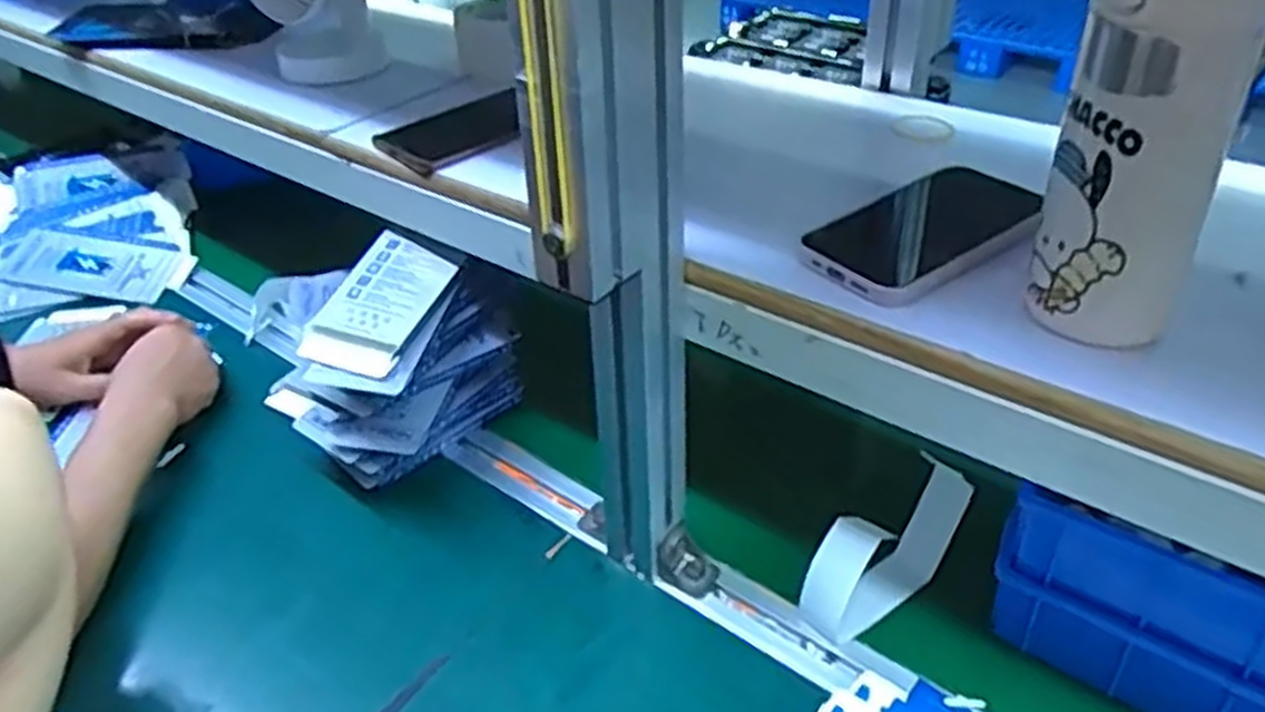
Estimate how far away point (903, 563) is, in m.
0.553
